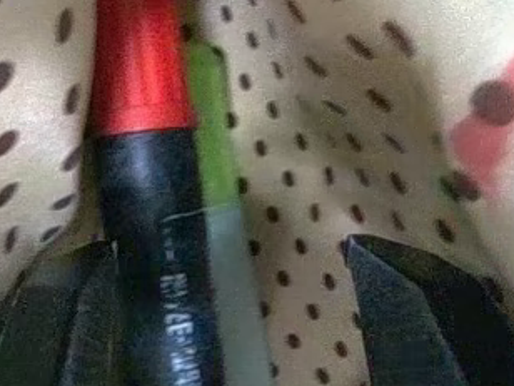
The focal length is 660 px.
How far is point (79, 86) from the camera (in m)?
0.094
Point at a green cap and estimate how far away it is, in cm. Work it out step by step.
Location: (207, 82)
Opposite edges: (203, 44), (223, 203)
Span in pixels = sqrt((223 - 203)**2 + (203 - 44)**2) = 160 px
Actual span ~ 3.2 cm
Depth = focal length * actual span / span in pixels = 660 * 3.2 / 160 = 13.2 cm
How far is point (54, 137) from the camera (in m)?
0.091
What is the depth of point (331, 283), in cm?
13.2
